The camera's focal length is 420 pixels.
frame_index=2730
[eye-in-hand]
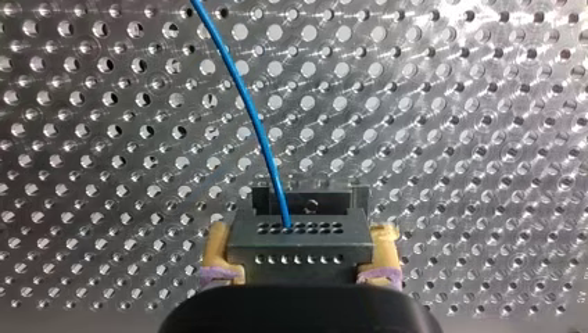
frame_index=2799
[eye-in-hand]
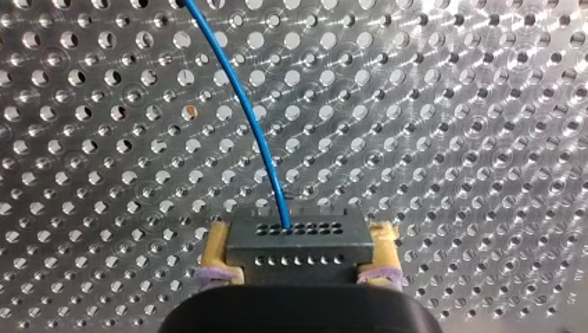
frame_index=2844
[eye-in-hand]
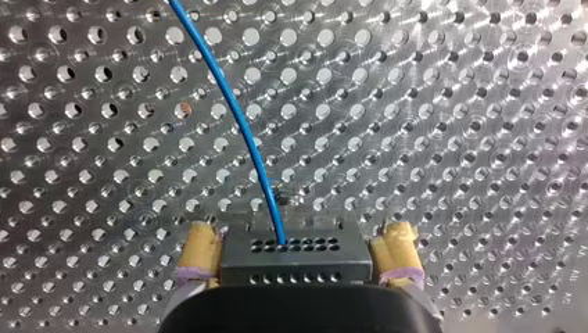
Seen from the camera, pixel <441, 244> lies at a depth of 27.8 cm.
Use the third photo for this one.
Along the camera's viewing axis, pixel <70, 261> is 27.0 cm out.
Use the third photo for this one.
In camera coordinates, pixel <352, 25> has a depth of 22.0 cm.
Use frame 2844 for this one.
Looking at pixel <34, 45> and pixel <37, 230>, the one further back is pixel <37, 230>.
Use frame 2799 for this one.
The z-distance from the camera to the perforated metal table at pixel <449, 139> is 25.2 cm.
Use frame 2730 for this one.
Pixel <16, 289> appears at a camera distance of 29.8 cm.
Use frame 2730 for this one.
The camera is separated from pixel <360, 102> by 25.2 cm.
